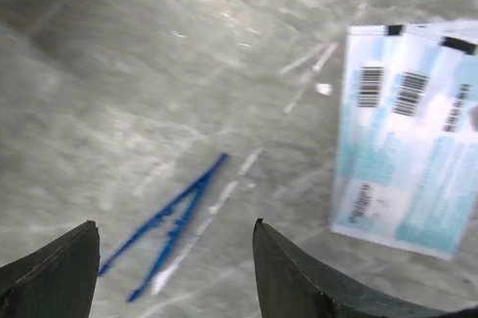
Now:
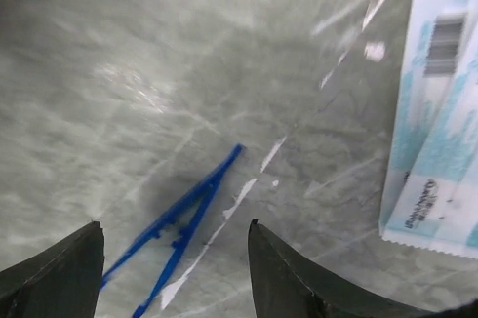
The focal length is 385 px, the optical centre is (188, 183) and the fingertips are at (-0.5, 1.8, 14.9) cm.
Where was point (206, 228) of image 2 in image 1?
[195, 222]
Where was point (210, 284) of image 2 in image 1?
[196, 271]
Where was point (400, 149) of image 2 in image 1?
[343, 160]
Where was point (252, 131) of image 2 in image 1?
[234, 143]
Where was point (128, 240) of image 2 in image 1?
[130, 231]
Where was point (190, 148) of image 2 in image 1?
[187, 155]
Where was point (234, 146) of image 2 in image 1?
[220, 154]
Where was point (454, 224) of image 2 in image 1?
[385, 220]
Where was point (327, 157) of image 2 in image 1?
[290, 165]
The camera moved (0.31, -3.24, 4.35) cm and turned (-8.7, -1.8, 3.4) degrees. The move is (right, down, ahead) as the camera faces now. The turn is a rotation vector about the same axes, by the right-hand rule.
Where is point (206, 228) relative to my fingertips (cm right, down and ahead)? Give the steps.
Same point in image 1: (195, 222)
Lens distortion: small
Without the rotation = (195, 222) rotated by (8.7, 1.8, -3.4) degrees = (208, 163)
Parallax in y = 163 - 228 = -65 px
Pixels from centre = 163 - 183 = -20 px
Depth = (focal length · move down - pixels from centre · move ahead) / parallax = (385 · (-3.24) - (-20) · 4.35) / (-65) = (-1247.4 - (-87)) / (-65) = -1160.4 / (-65) = 17.9 cm
Right of the camera = (x - centre x) · depth / focal length = (206 - 188) · 17.9 / 385 = 0.8 cm
Down from the camera = (y - centre y) · depth / focal length = (228 - 183) · 17.9 / 385 = 2.1 cm
From the fingertips = (right, down, depth) - fingertips = (0.8, 2.1, 17.9) - (-0.5, 1.8, 14.9) = (1.3, 0.3, 3.0) cm
Is that point where the fingertips would close? no
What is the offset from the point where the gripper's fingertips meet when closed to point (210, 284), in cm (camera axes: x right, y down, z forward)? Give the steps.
Same point in image 1: (196, 271)
Lens distortion: small
Without the rotation = (196, 271) rotated by (8.7, 1.8, -3.4) degrees = (211, 210)
Parallax in y = 210 - 284 = -74 px
Pixels from centre = 210 - 183 = 27 px
Depth = (focal length · move down - pixels from centre · move ahead) / parallax = (385 · (-3.24) - 27 · 4.35) / (-74) = (-1247.4 - 117.45) / (-74) = -1364.85 / (-74) = 18.4 cm
Right of the camera = (x - centre x) · depth / focal length = (210 - 188) · 18.4 / 385 = 1.1 cm
Down from the camera = (y - centre y) · depth / focal length = (284 - 183) · 18.4 / 385 = 4.8 cm
From the fingertips = (right, down, depth) - fingertips = (1.1, 4.8, 18.4) - (-0.5, 1.8, 14.9) = (1.6, 3.0, 3.5) cm
Is that point where the fingertips would close? no
